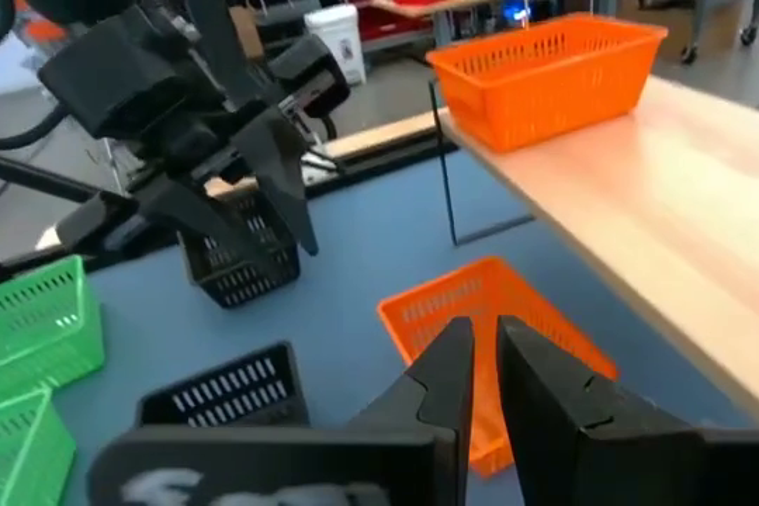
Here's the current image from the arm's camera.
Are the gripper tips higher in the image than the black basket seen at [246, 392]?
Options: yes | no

yes

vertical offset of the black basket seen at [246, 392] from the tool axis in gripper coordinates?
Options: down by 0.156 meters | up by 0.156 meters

down by 0.156 meters

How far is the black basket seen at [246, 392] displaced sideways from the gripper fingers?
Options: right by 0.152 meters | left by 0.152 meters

left by 0.152 meters

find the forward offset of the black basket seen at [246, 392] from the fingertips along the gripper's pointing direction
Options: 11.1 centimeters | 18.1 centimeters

18.1 centimeters

